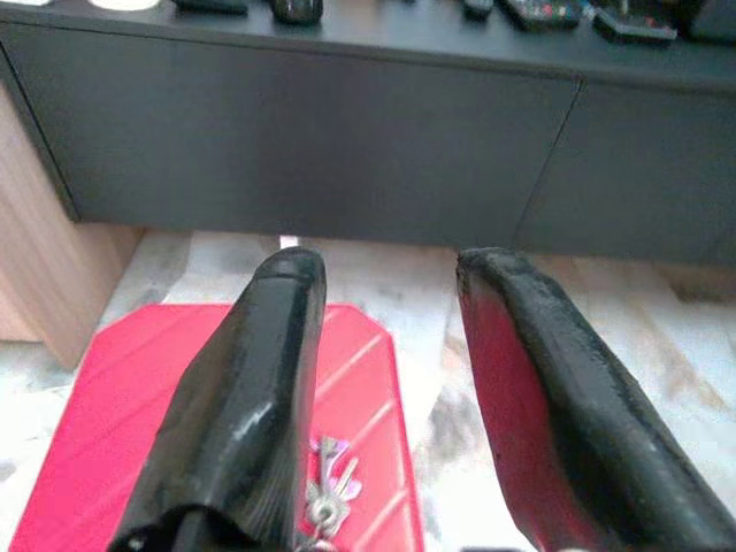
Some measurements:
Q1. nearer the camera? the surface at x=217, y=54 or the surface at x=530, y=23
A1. the surface at x=217, y=54

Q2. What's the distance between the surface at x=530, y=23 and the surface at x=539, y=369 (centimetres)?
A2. ~75.6 centimeters

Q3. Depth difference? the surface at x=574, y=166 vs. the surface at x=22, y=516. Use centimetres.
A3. ~39.7 centimeters

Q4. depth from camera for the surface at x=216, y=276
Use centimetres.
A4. ~105.7 centimeters

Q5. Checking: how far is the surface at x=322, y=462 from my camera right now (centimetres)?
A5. ~32.6 centimeters

